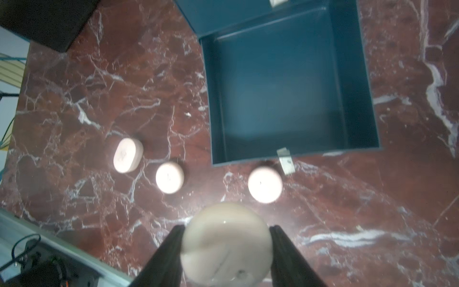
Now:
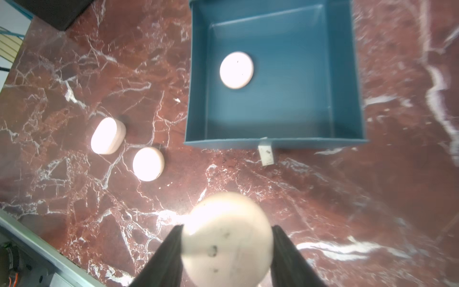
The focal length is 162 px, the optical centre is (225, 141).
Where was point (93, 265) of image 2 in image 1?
[132, 268]
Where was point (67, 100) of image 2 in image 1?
[81, 122]
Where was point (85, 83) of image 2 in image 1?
[96, 104]
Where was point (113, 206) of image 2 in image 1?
[142, 216]
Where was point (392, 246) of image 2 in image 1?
[395, 232]
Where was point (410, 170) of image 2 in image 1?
[411, 164]
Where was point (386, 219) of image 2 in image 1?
[389, 209]
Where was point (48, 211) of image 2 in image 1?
[83, 226]
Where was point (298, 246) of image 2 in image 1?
[312, 238]
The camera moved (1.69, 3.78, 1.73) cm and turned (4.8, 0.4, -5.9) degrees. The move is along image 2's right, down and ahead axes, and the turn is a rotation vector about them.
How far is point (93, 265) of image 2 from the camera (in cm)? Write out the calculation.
In image 1: (132, 268)
Lens distortion: small, but non-square pixels can throw off triangulation
Depth by eye ~ 26.2 cm
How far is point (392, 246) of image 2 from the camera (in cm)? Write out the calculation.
In image 1: (395, 232)
Lens distortion: small, but non-square pixels can throw off triangulation
Depth by eye ~ 18.2 cm
